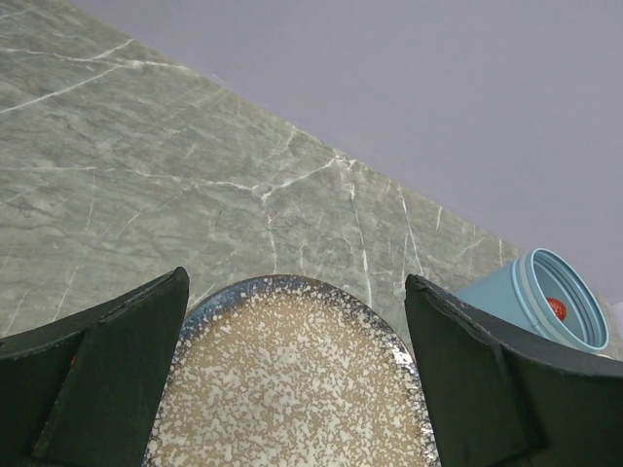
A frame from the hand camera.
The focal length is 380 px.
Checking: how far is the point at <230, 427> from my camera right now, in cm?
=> about 27.9 centimetres
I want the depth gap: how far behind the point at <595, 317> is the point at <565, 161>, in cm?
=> about 18.8 centimetres
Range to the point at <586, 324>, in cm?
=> about 37.9 centimetres
